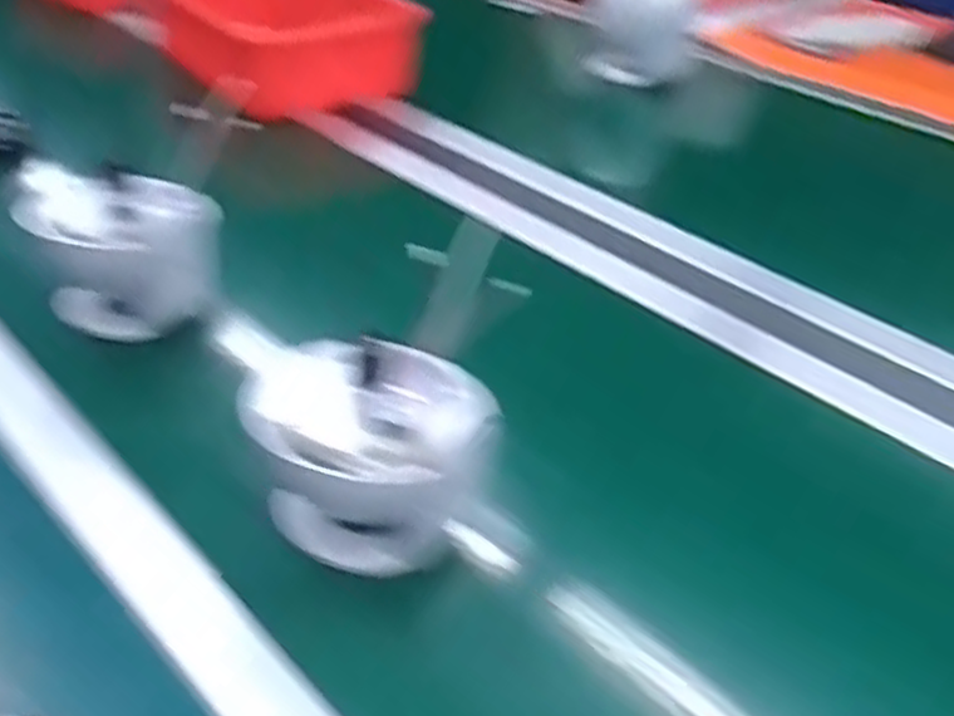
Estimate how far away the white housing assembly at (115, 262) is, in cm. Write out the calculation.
Edge pixels: (8, 215), (222, 215)
Actual span ≈ 14.9 cm
Span in the image = 222 − 8 = 214 px
Focal length ≈ 950 px
Distance from the camera = focal length × actual span / span in the image = 950 × 14.9 / 214 = 66.1 cm
